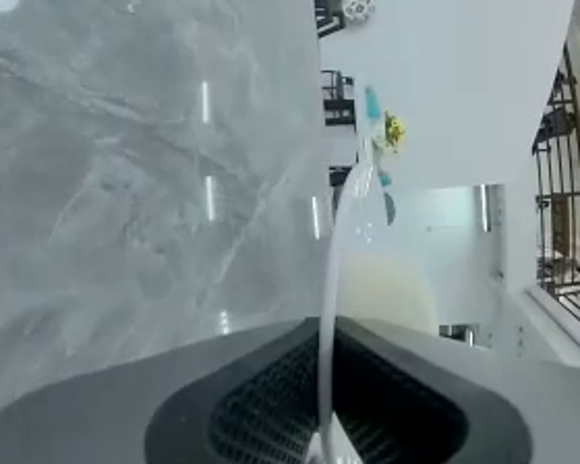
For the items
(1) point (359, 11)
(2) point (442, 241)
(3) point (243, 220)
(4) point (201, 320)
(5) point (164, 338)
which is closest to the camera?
(5) point (164, 338)

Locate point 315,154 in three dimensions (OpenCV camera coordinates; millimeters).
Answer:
(47, -142, 560)

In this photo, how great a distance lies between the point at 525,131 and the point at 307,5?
3018 millimetres

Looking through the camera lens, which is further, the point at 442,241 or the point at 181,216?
the point at 442,241

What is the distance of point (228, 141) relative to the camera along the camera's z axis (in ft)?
0.934

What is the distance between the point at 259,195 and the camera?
1.144 feet

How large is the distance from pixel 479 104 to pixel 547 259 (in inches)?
119.29

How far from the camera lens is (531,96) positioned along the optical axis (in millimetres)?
2345

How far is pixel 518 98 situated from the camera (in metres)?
2.395

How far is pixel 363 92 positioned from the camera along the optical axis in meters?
1.315

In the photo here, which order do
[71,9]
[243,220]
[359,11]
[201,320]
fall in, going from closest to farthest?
[71,9]
[201,320]
[243,220]
[359,11]

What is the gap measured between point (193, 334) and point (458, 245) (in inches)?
221.62

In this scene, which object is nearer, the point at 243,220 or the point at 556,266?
the point at 243,220

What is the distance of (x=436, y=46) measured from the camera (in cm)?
251.2

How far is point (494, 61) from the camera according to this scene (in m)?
2.371

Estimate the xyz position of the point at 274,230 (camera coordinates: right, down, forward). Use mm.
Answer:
(-19, -1, 381)

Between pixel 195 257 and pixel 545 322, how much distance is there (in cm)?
422.5

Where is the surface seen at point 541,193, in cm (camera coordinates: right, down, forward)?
(368.5, -41.1, 376.1)

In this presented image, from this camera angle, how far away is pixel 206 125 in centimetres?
24.9

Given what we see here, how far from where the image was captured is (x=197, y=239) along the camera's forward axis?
0.794 ft

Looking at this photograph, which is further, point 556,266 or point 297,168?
point 556,266

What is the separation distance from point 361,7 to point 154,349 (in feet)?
10.636

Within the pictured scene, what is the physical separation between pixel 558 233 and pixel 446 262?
191.3cm
